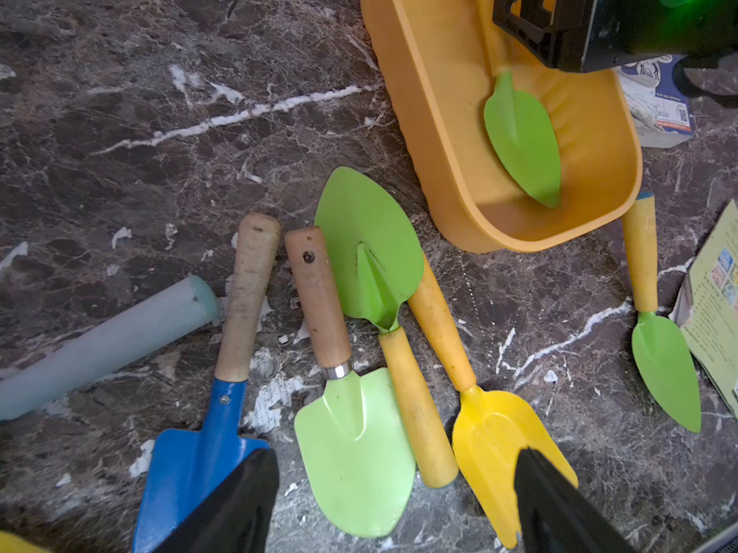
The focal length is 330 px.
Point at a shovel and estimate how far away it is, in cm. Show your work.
Pixel: (359, 459)
Edges: (291, 232), (381, 535)
Span in the image = sqrt((381 - 291)^2 + (535 - 232)^2) = 316 px
Real span: about 19.1 cm
Distance from the camera = focal length * real span / span in the image = 330 * 19.1 / 316 = 19.9 cm
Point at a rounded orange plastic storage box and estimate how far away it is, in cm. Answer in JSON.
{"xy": [423, 27], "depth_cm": 26.6}
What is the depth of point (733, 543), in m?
0.318
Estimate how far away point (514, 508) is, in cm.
23.1
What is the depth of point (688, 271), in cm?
34.5
